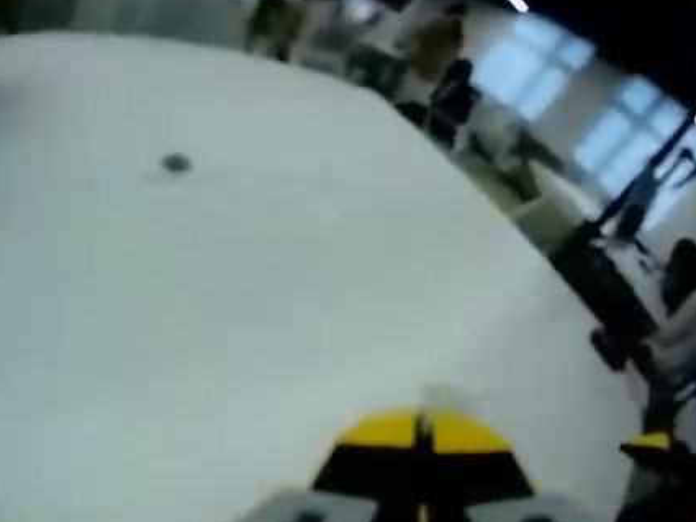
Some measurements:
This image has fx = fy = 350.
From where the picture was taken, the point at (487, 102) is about 4.0 m away.
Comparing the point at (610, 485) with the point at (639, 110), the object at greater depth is the point at (639, 110).
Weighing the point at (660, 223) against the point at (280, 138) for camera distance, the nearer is the point at (280, 138).
